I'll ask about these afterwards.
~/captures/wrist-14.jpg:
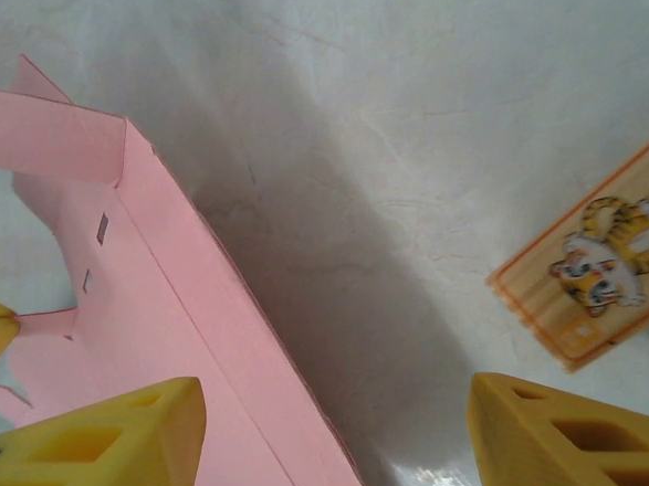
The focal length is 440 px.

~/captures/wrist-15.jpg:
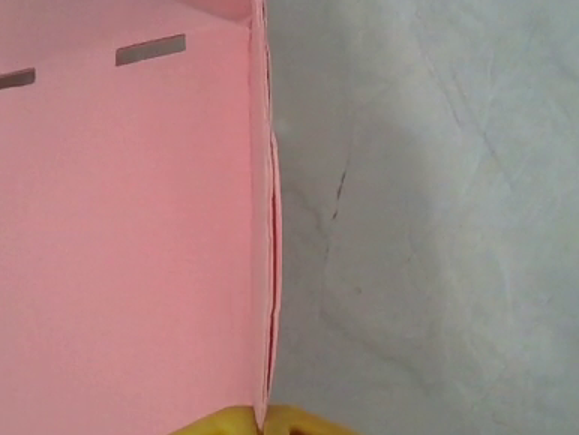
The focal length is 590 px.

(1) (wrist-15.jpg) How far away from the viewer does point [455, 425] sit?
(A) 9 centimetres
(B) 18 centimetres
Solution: (B)
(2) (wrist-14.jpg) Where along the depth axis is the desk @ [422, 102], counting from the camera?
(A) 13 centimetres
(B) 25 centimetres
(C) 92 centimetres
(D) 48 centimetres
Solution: (A)
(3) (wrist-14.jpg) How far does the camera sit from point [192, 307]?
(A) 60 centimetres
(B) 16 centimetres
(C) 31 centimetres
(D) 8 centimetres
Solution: (B)
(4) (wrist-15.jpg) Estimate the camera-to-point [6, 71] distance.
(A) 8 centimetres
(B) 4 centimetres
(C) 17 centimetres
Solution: (C)
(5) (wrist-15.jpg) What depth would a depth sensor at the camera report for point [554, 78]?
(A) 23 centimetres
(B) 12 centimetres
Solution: (A)
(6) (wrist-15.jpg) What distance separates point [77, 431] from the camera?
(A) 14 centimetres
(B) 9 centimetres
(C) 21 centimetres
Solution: (A)
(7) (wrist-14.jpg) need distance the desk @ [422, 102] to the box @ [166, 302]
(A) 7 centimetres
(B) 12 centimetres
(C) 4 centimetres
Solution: (B)
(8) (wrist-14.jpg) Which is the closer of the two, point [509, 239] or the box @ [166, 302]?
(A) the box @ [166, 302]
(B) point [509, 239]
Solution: (B)
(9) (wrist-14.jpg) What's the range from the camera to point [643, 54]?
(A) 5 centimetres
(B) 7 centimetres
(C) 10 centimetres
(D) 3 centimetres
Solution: (C)
